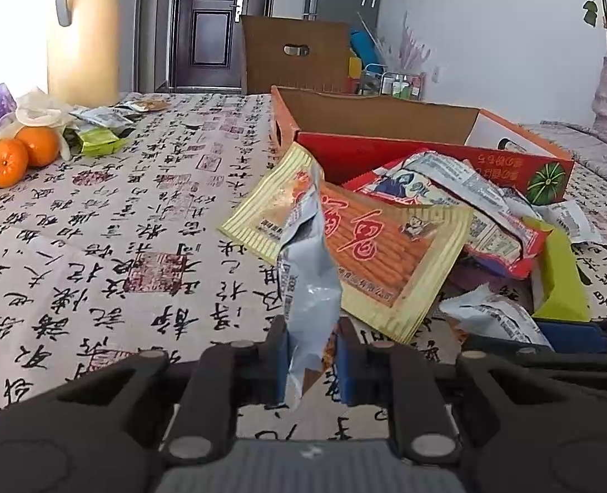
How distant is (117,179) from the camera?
393 mm

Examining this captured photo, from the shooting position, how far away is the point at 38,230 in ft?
0.962

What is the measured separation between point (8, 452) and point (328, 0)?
131.93 inches

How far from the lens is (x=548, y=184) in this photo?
40.6 cm

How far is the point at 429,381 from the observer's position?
82mm

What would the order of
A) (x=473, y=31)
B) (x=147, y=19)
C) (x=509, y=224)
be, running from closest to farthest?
1. (x=509, y=224)
2. (x=473, y=31)
3. (x=147, y=19)

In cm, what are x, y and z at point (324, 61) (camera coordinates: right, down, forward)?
(7.1, -62.5, 131.3)

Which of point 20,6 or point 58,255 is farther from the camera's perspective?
point 20,6

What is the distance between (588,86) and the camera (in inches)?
37.74

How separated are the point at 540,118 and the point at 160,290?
1405 mm

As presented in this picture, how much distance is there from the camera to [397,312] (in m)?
0.236

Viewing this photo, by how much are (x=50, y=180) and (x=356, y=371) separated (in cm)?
41.0

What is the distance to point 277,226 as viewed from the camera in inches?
12.26

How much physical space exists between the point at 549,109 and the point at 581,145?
0.480 meters

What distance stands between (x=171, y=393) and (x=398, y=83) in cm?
223.2

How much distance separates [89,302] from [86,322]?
0.72 inches

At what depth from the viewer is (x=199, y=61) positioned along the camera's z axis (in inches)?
172.87

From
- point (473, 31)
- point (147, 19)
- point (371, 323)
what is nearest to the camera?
point (371, 323)

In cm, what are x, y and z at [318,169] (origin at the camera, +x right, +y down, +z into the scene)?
(1.2, -5.8, 31.3)

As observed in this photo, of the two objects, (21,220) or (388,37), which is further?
(388,37)

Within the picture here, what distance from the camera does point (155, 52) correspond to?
3.610 m

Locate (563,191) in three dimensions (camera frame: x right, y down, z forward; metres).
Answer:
(0.305, -0.061, 0.416)

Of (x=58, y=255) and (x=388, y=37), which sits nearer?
(x=58, y=255)
